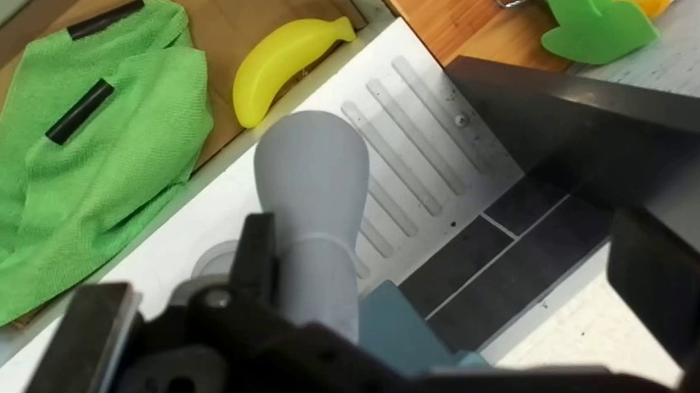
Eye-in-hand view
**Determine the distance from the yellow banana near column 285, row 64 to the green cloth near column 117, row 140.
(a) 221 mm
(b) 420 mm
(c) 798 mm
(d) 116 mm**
(d)

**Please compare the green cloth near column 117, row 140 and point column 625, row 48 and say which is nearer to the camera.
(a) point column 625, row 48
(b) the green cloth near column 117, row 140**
(a)

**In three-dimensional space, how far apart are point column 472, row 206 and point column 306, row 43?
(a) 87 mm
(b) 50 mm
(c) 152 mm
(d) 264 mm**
(c)

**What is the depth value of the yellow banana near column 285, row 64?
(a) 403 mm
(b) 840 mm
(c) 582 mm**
(a)

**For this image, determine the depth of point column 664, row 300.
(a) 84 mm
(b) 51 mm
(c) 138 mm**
(c)

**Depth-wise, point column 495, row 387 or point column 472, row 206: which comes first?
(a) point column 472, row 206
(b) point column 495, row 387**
(b)

